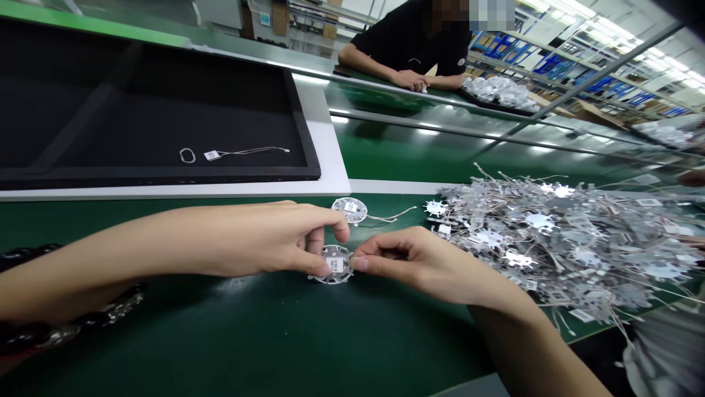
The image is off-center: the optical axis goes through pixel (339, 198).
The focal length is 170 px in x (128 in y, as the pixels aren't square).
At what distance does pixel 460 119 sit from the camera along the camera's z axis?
3.460ft

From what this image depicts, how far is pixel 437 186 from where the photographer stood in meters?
0.354

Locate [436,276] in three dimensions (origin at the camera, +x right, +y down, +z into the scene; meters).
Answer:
(0.073, 0.078, 0.128)

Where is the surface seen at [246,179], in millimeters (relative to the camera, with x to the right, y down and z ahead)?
(-125, -32, 230)

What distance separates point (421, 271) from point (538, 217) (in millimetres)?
266

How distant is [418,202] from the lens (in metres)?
0.319

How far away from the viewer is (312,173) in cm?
25.0

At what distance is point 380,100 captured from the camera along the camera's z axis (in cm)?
66.0

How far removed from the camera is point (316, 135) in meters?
0.329

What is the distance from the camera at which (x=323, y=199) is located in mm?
284

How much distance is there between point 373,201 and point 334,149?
0.148 metres

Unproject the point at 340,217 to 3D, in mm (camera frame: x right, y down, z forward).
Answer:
(2, 24, 154)

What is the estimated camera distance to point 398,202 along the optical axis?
309 mm

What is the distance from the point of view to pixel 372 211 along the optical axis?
283 mm
